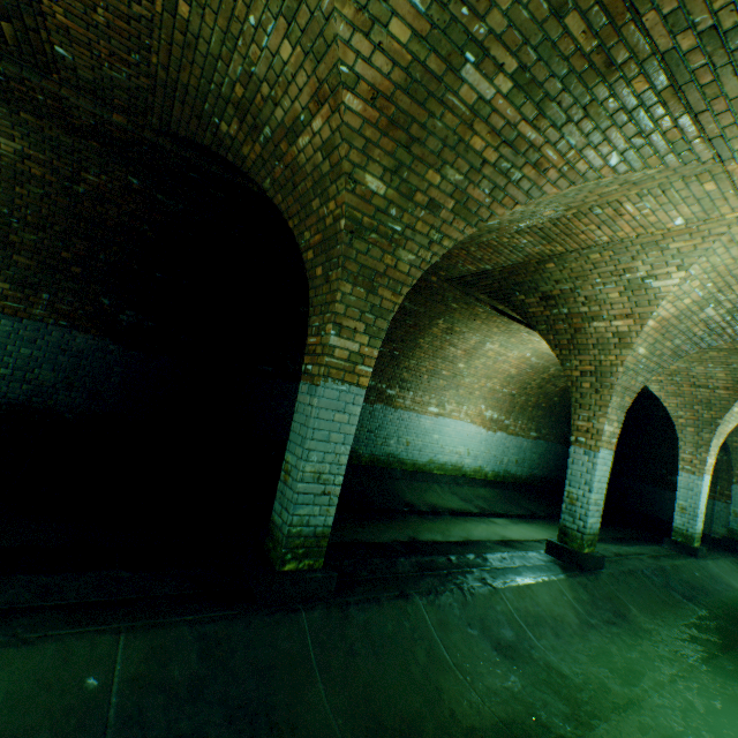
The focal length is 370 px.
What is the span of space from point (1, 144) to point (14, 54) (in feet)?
6.07

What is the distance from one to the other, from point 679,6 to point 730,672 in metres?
6.79

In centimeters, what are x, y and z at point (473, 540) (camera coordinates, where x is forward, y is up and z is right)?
(714, -331, 202)

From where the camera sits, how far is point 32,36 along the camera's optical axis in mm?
3383

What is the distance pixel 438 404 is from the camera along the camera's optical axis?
421 inches

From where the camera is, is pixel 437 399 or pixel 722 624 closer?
pixel 722 624

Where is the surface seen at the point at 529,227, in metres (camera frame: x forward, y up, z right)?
(4.70, 1.80, 2.05)

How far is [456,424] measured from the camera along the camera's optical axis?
1116cm

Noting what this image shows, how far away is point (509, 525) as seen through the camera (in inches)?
376

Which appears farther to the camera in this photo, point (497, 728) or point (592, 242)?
point (592, 242)

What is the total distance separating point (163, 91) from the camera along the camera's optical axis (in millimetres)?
3715

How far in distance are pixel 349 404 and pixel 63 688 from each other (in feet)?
8.06

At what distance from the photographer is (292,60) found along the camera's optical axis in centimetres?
261

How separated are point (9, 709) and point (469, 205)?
4.39 meters

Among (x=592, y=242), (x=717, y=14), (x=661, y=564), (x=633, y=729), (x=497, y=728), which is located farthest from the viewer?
(x=661, y=564)

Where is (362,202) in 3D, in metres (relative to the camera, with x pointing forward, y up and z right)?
(2.96, 1.34, -0.05)

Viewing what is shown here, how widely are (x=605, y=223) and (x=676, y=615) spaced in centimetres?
579

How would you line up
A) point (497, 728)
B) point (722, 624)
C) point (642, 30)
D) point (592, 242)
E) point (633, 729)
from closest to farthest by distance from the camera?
point (642, 30), point (497, 728), point (633, 729), point (592, 242), point (722, 624)

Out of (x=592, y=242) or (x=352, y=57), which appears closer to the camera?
(x=352, y=57)

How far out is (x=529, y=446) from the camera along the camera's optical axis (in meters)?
13.2

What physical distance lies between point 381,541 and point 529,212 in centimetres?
543

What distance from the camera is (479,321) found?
346 inches

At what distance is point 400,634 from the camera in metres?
3.22
